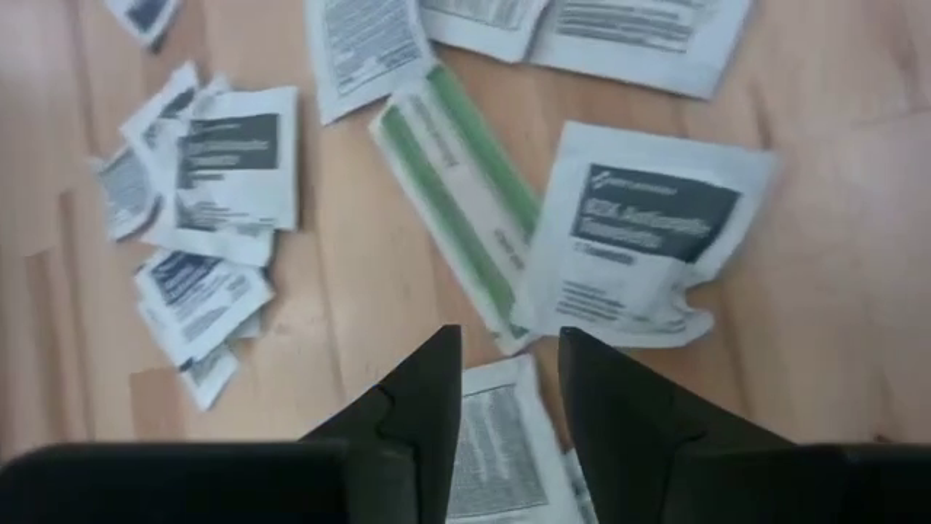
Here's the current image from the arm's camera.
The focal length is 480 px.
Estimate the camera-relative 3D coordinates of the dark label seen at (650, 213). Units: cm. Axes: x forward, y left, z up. (11.8, -4.6, 1.3)
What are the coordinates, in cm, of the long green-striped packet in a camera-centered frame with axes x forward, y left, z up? (14.1, -0.2, 1.9)
